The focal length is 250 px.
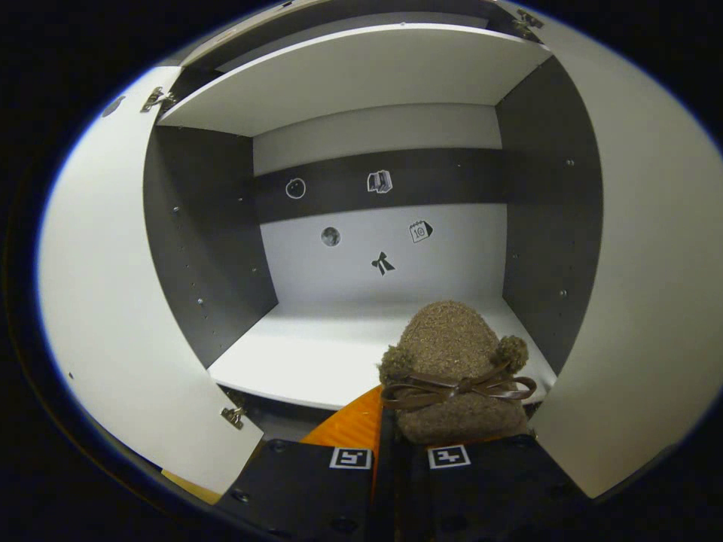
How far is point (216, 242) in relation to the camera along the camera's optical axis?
1.210 feet

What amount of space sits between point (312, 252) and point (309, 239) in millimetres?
31

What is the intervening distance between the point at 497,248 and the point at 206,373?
56.7cm

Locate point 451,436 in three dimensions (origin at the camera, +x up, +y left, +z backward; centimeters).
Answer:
(-7.7, -3.4, -7.1)

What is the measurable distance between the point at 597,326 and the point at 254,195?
0.610 metres

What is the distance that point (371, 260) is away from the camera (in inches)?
18.70

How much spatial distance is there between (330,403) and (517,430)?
22.4 cm

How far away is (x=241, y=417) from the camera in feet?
1.044

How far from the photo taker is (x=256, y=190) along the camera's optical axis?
47.4 centimetres

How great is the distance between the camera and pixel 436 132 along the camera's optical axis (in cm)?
35.7

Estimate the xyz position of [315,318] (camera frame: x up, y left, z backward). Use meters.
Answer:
(-0.105, 0.094, -0.467)

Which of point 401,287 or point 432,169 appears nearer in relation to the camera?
point 432,169

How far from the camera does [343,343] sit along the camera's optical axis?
370mm

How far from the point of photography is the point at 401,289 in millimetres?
481

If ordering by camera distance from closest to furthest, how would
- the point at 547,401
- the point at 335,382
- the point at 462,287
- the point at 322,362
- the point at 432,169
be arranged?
the point at 547,401 < the point at 335,382 < the point at 322,362 < the point at 432,169 < the point at 462,287

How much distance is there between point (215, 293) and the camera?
35.9 centimetres

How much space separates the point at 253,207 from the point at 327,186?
17.6cm

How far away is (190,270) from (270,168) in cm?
29.1

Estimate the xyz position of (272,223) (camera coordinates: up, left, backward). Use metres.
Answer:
(0.116, 0.198, -0.495)

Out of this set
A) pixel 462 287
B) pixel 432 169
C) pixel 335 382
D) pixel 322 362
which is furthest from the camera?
pixel 462 287

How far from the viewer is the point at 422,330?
0.463ft

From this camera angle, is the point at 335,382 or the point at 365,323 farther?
the point at 365,323
